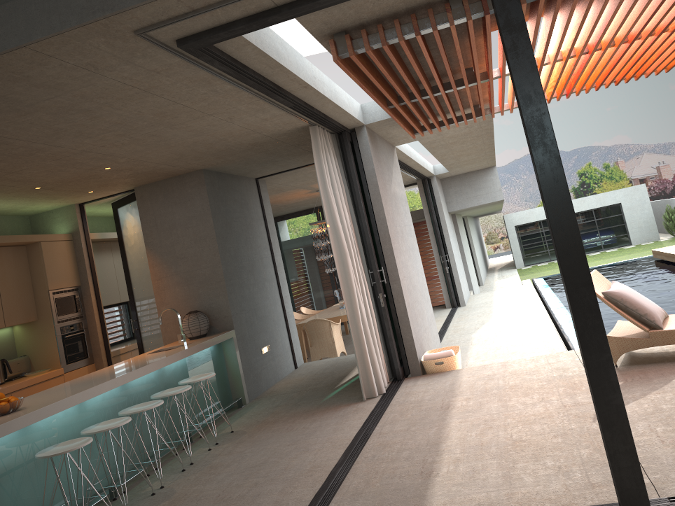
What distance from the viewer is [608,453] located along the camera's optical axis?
295cm

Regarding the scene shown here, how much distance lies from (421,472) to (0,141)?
13.1ft

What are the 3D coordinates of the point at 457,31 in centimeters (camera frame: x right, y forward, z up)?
(90, 453, 166)

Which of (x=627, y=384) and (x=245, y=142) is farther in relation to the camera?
(x=245, y=142)

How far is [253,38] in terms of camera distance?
3920 millimetres

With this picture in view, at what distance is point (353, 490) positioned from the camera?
423cm

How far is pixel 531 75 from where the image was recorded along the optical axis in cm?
294

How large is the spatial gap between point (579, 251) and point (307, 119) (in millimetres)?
3925

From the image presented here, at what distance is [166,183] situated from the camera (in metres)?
7.91

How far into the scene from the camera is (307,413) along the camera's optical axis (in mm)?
6517

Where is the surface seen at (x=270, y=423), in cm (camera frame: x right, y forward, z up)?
(-68, 648, -172)

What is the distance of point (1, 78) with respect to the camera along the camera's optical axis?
3.59m

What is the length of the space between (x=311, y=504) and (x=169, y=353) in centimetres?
299

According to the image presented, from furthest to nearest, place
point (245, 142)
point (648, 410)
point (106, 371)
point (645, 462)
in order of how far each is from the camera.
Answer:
1. point (245, 142)
2. point (106, 371)
3. point (648, 410)
4. point (645, 462)

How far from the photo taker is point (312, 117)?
6.10 metres

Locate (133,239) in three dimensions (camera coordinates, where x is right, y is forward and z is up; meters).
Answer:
(-2.81, 8.54, 0.20)

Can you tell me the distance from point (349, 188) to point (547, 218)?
14.7 ft

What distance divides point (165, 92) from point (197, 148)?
2061 mm

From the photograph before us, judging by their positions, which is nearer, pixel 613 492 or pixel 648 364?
pixel 613 492

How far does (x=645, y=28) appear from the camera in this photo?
5.11 m

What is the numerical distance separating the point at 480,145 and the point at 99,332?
724 cm

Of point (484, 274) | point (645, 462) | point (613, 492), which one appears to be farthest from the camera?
point (484, 274)

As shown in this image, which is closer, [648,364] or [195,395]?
[648,364]
